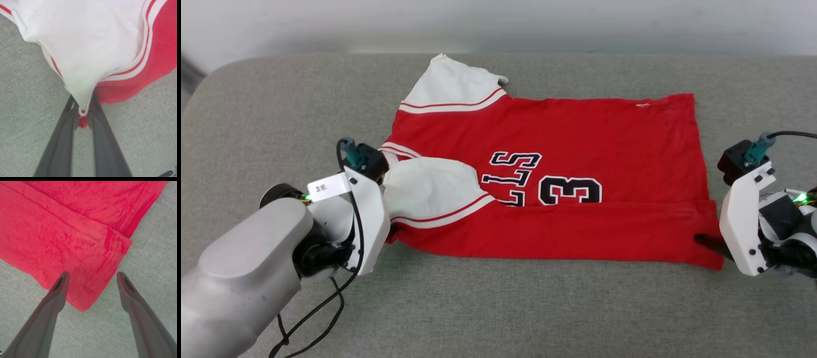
(1) Could you estimate how far the garment at (82, 289) is from the camera in m?
Solution: Approximately 0.133 meters
(2) Guess how far the spot at pixel (143, 201) is from the lens. Answer in m.
Solution: Approximately 0.111 meters
(3) Camera distance of the spot at pixel (71, 188) in m?
Solution: Approximately 0.113 meters
